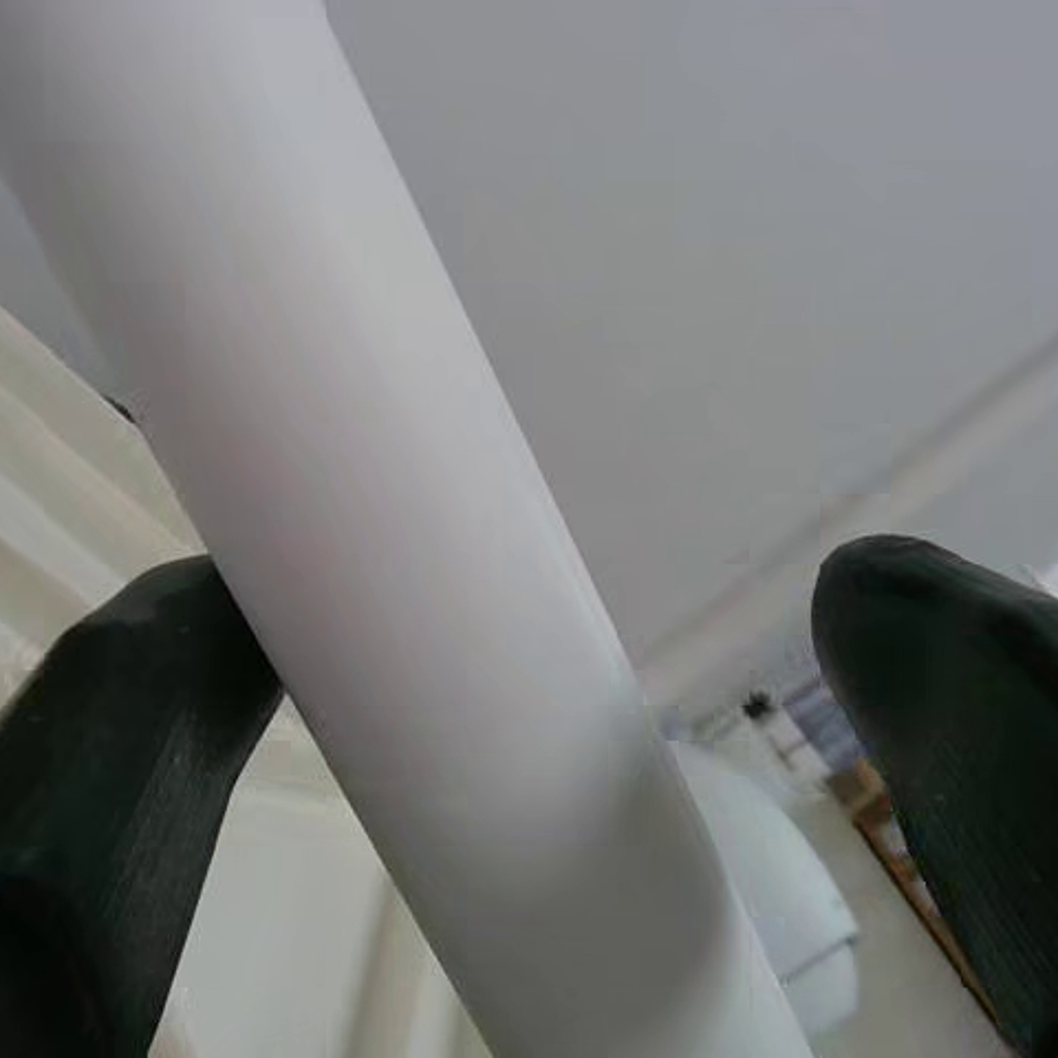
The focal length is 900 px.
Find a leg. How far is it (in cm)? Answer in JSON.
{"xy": [400, 552], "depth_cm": 7.3}
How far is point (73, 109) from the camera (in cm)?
6.7
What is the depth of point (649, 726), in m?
0.085
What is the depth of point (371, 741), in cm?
7.7
